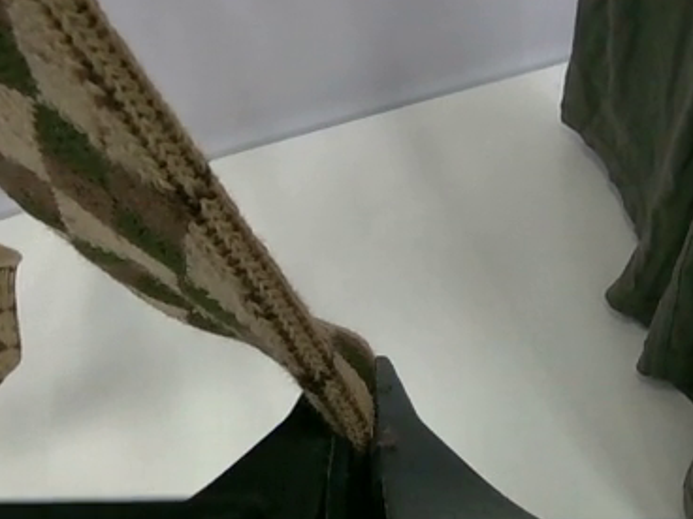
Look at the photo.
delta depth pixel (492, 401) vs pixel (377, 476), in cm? Roughly 35.3 centimeters.
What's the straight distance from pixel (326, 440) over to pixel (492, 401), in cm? Roughly 35.8 centimeters.
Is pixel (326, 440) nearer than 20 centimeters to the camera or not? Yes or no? Yes.
